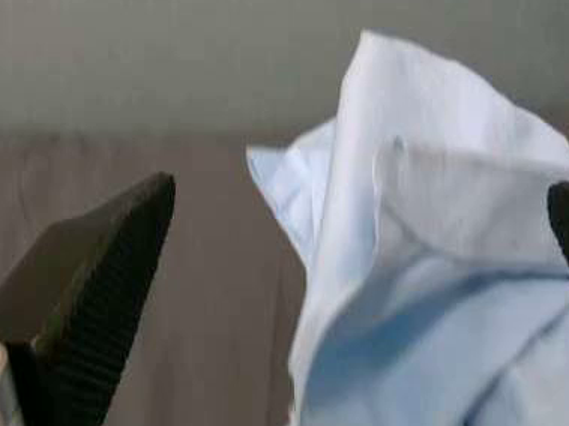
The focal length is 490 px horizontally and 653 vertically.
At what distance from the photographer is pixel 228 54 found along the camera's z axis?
0.520m

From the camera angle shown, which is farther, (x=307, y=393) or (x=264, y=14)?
(x=264, y=14)

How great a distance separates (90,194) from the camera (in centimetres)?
42.9

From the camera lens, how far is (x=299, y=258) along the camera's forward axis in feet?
1.116

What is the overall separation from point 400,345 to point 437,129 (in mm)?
137

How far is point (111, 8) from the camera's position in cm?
50.0

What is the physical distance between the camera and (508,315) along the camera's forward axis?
199 mm

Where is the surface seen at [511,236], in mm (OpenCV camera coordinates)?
(95, 7, 197)

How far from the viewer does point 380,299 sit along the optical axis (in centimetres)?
16.9

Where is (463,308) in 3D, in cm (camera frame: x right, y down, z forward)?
(7.5, 3.0, 20.0)

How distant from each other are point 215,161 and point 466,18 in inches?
11.15

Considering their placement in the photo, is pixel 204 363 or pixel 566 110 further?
pixel 566 110

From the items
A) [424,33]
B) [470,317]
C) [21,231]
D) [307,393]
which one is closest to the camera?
[307,393]

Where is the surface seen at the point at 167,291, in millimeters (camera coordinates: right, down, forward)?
(-78, 40, 336)

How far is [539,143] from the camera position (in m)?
0.297

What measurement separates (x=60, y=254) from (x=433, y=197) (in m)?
0.124

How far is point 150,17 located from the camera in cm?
50.3

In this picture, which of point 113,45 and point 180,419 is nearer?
point 180,419

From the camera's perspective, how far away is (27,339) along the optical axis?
7.7cm

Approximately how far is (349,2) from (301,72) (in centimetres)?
7.6

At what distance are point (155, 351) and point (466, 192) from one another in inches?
8.01

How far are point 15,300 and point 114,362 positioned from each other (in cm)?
2.1

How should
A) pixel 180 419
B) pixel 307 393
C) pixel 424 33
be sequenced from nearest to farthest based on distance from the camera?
pixel 307 393 < pixel 180 419 < pixel 424 33
